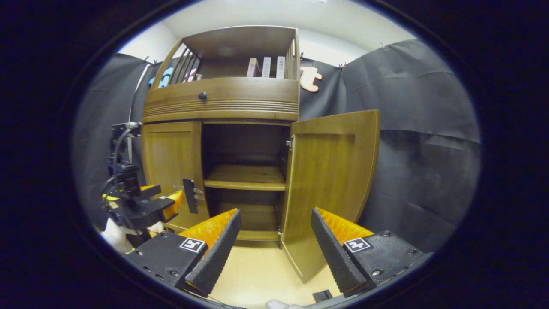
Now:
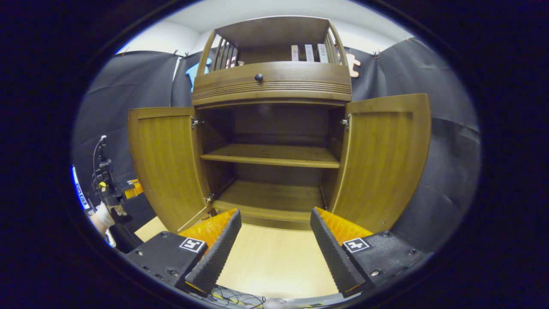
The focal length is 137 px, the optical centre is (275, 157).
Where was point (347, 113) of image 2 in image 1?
[291, 133]
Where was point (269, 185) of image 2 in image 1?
[223, 203]
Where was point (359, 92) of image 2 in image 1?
[316, 107]
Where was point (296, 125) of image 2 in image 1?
[246, 143]
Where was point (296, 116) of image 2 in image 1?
[246, 133]
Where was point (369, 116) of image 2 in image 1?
[310, 138]
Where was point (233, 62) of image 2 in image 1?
[192, 74]
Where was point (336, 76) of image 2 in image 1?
[284, 93]
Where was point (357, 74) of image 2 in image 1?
[316, 88]
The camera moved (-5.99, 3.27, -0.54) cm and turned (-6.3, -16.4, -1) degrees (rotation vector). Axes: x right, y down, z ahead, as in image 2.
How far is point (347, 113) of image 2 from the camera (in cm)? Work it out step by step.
Same point in image 1: (291, 133)
Lens distortion: too large to triangulate
Depth by eye ≈ 35.1 cm
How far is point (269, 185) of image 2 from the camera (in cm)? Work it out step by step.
Same point in image 1: (223, 203)
Lens distortion: too large to triangulate
Depth by eye ≈ 87.2 cm
